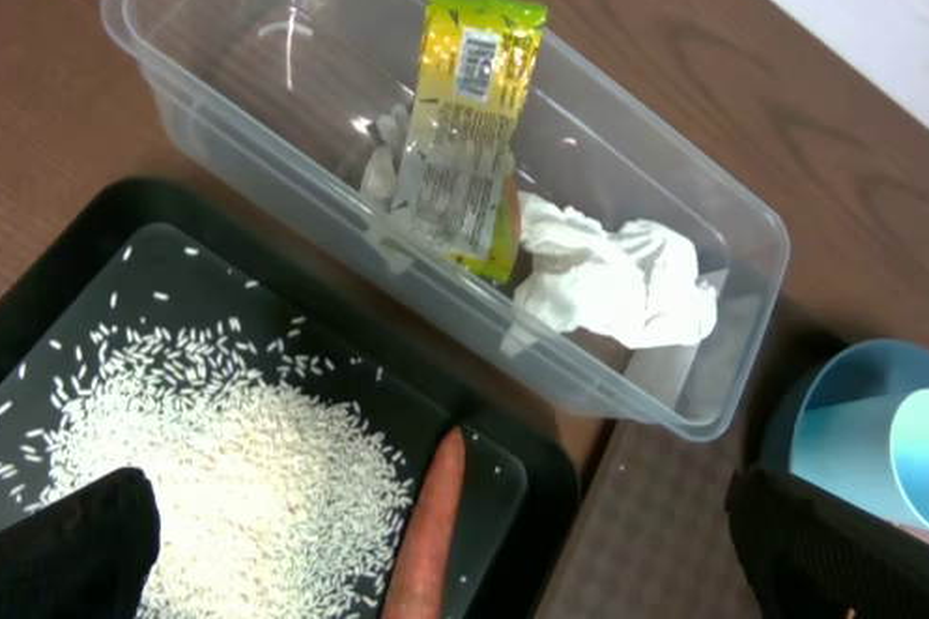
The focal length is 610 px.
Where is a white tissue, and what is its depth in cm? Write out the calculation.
Pixel: (612, 283)
Opposite edges: (534, 260), (714, 301)
Size in the image = sqrt((714 - 534)^2 + (301 - 260)^2) = 185 px
Actual size: about 9.8 cm
Distance from the camera = focal length * actual size / size in the image = 610 * 9.8 / 185 = 32.3 cm
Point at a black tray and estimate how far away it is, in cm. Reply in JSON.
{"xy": [146, 215], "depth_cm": 29.7}
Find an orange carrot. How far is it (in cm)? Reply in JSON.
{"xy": [417, 588], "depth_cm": 28.5}
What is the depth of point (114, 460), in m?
0.28
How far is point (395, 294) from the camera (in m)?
0.33
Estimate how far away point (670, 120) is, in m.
0.43
